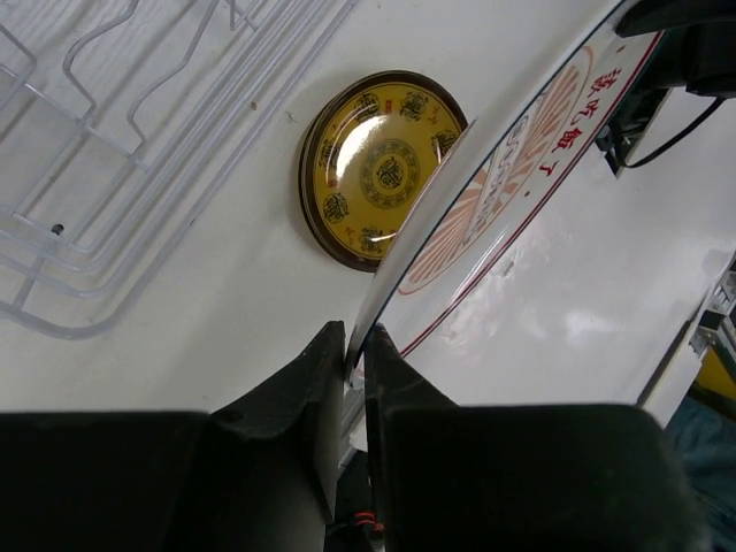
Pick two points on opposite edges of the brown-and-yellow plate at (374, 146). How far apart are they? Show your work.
True size: about 14.2 cm
Edge pixels: (317, 238), (420, 75)
Size in pixels = sqrt((420 - 317)^2 + (238 - 75)^2) = 193 px
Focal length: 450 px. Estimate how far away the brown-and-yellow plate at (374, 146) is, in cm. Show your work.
Depth = focal length * true size / size in pixels = 450 * 14.2 / 193 = 33.1 cm
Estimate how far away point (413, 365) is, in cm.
44.3
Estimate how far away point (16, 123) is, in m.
0.25
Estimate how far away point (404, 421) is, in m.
0.04
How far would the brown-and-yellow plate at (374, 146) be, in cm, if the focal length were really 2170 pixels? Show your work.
Depth = focal length * true size / size in pixels = 2170 * 14.2 / 193 = 159.7 cm
